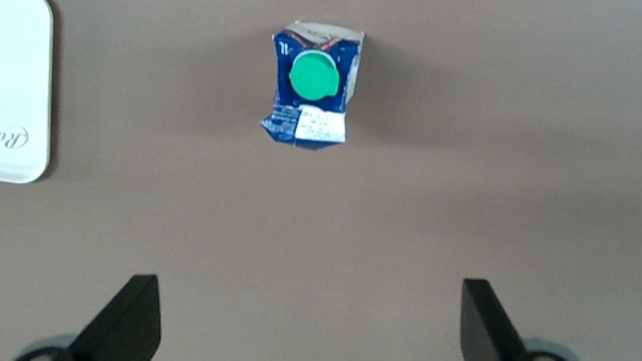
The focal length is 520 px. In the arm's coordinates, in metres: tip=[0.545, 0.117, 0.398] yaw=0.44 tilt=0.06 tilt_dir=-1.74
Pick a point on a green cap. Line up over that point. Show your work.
Green cap: at (315, 77)
Spot straight below the gripper: (341, 141)
Gap right in the picture ~ -0.019 m
Gap up in the picture ~ 0.045 m
Picture right, in the arm's axes = (cos(yaw), sin(yaw)) = (cos(0.44), sin(0.44)) = (0.905, 0.426)
Picture up, in the arm's axes = (-sin(yaw), cos(yaw)) = (-0.426, 0.905)
Move = gap right * picture right + gap up * picture up = -0.019 * (0.905, 0.426) + 0.045 * (-0.426, 0.905) = (-0.036, 0.033) m
New position = tip + move = (0.545, 0.117) + (-0.036, 0.033) = (0.509, 0.150) m
Distance to move = sqrt((-0.036)**2 + 0.033**2) = 0.049 m
Lined up before the move (within 0.02 m)? 0.049 >= 0.02, so no
